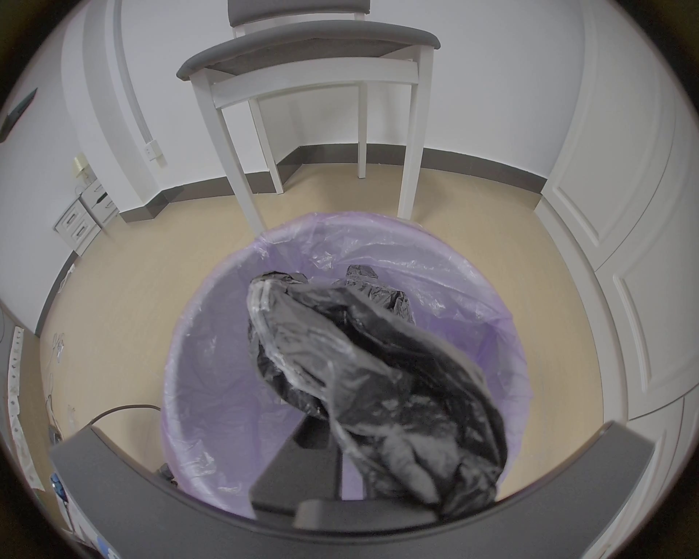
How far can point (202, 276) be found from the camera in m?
0.449

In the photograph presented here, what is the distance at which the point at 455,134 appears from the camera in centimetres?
59.1

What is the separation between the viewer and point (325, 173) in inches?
29.31

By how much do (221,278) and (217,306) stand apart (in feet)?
0.074

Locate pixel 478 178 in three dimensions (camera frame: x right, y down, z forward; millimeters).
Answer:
(593, -463, 697)

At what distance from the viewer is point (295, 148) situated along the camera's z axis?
0.732m

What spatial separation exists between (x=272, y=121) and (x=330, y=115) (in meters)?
0.253

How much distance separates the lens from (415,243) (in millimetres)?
139

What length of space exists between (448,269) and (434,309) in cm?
3.2

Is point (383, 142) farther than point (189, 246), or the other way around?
point (383, 142)

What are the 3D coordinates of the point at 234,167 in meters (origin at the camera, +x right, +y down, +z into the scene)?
(-0.191, -0.186, 0.254)

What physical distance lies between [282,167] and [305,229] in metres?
0.697

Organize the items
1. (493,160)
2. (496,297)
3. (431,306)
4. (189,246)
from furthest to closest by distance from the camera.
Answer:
(493,160) → (189,246) → (431,306) → (496,297)

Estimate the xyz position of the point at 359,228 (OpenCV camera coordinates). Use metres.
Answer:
(0.009, -0.042, 0.150)

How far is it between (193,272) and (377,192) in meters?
0.651

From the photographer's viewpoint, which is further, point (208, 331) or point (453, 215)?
point (453, 215)

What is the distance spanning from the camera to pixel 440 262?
0.131 m

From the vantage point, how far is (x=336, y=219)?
0.155m

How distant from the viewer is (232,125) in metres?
0.460

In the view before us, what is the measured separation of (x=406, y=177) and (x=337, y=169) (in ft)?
1.700

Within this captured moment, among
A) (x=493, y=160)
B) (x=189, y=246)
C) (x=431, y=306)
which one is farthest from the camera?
(x=493, y=160)

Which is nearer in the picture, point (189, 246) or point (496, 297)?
point (496, 297)

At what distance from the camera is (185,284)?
434 mm
